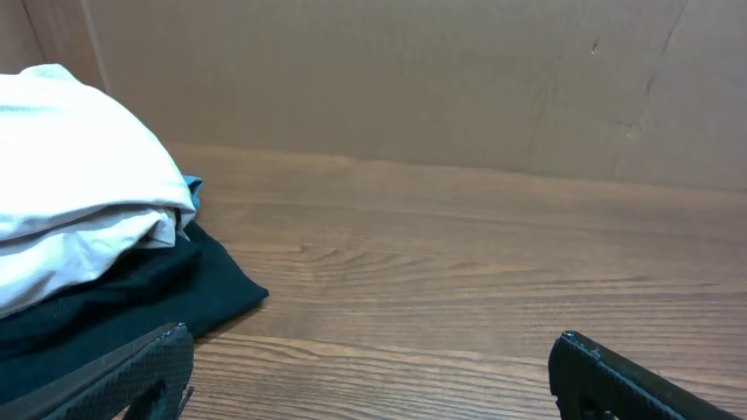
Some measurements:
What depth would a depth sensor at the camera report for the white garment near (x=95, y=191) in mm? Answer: 241
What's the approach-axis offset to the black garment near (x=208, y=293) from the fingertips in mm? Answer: 165
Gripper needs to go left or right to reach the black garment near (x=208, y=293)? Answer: left
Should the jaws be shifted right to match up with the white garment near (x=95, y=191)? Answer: No
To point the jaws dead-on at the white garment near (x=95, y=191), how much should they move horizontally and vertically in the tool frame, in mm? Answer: left by 179, down by 23
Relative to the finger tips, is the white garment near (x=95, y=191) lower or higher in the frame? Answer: Higher
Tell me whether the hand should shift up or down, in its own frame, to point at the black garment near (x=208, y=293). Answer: down
